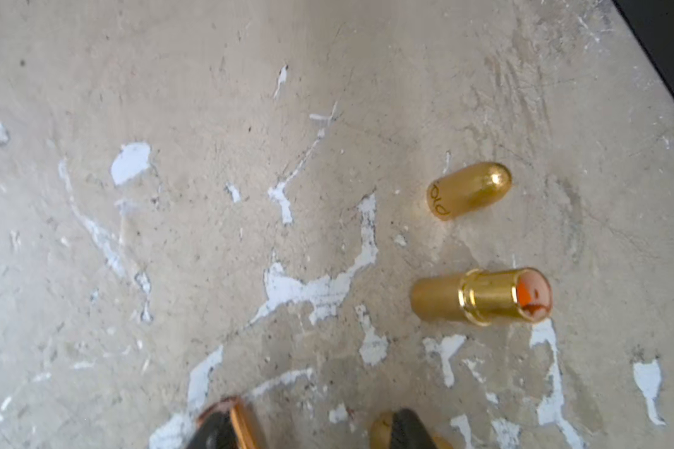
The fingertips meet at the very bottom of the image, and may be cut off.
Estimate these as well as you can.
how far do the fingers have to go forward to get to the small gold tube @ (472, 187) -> 3.8in.
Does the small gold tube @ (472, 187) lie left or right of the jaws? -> Right.
